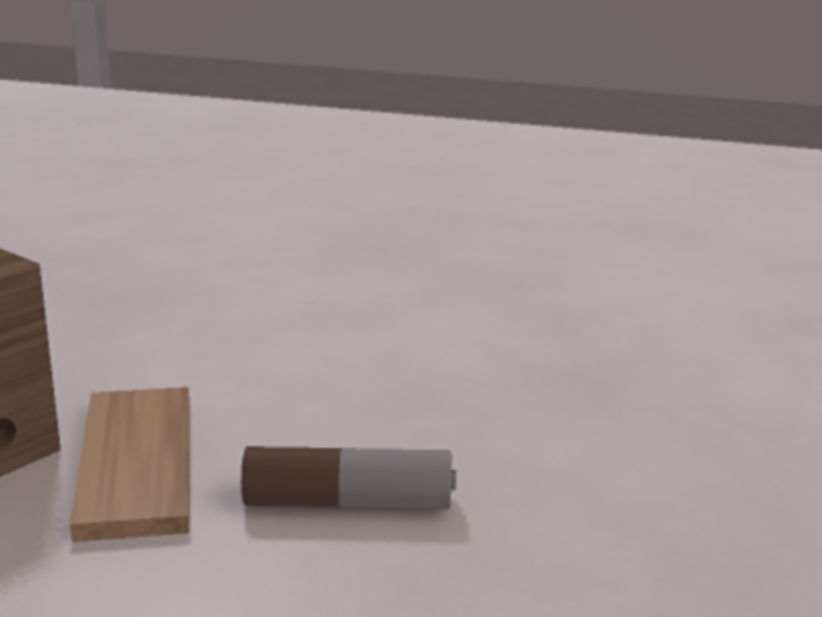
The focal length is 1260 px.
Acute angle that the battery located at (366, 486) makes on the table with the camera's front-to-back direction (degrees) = 89
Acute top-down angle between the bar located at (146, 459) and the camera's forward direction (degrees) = 9
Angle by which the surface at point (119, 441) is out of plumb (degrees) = 90
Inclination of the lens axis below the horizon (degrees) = 23
